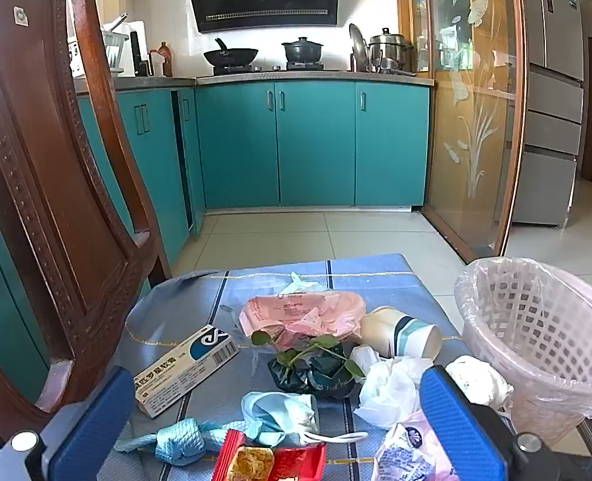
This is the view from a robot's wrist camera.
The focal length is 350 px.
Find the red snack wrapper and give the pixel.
(266,474)
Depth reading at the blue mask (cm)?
27
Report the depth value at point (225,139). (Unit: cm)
181
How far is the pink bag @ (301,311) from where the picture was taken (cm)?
36
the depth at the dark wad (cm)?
29
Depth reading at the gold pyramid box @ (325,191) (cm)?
gold pyramid box not visible
